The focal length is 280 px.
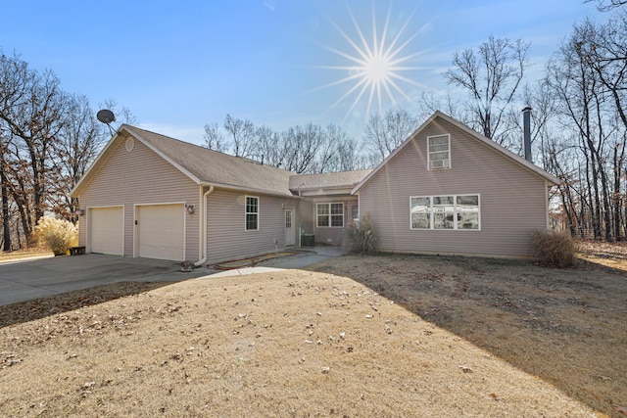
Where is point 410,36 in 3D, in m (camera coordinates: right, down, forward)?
(4.11, -7.28, 11.89)

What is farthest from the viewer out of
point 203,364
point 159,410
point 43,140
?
point 43,140

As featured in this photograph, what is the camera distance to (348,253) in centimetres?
1227

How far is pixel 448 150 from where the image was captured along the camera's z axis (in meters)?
11.3

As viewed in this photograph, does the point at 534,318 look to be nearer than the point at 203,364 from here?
No

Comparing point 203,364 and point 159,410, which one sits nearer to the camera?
point 159,410

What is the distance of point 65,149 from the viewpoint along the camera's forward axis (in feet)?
69.6

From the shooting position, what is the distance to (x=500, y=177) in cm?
1053

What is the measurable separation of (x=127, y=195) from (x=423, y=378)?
12759 mm

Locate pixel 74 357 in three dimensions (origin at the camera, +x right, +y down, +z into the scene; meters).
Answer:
(-2.81, 1.75, 3.31)

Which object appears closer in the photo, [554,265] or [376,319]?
[376,319]

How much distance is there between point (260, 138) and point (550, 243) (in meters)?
27.4

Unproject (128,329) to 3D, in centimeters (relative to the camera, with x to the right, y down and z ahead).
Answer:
(-271, 177, 414)

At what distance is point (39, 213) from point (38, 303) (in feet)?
62.6

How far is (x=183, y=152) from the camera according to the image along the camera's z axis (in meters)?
11.7

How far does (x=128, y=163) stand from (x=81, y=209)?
3926 millimetres

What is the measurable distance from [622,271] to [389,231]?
7074mm

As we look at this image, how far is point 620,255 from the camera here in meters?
11.7

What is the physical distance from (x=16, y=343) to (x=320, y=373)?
4.10 m

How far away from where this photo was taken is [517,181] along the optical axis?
1030 cm

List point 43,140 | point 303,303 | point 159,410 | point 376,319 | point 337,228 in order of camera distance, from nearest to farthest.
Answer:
point 159,410
point 376,319
point 303,303
point 337,228
point 43,140

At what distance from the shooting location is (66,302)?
5.49 metres

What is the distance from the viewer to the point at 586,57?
16.0 meters
